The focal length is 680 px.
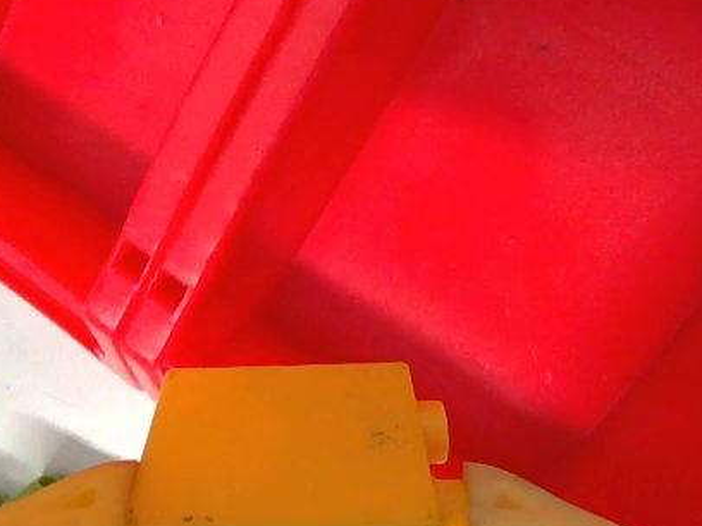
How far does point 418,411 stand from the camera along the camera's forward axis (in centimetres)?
9.4

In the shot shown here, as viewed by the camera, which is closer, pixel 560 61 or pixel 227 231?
pixel 227 231

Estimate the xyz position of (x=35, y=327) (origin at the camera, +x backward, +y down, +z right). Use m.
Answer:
(-0.233, 0.023, -0.113)

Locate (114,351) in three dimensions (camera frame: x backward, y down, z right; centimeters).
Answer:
(-14.5, 2.0, -5.2)

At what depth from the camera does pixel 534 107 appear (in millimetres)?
183

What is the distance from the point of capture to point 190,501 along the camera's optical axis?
0.262 feet

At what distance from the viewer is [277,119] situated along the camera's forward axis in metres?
0.120

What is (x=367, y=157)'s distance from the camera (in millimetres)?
194

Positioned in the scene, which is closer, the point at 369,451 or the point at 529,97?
the point at 369,451

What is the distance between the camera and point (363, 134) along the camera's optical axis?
0.185 metres

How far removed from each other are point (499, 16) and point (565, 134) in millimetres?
35

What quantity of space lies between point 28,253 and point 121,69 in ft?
0.212

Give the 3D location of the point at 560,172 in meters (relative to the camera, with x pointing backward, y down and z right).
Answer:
(-0.185, -0.024, 0.055)

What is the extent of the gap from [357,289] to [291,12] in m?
0.101

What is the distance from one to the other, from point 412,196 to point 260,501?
12.6 cm

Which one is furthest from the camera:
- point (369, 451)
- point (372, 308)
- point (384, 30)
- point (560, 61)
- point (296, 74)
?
point (372, 308)

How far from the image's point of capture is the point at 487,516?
79mm

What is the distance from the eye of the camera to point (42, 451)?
0.799ft

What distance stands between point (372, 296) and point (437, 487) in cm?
11.8

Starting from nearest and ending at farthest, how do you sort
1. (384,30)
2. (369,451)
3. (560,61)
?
(369,451) → (384,30) → (560,61)

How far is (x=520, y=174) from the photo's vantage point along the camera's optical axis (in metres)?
0.187

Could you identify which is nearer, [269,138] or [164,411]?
[164,411]

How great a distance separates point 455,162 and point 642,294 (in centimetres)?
6.0
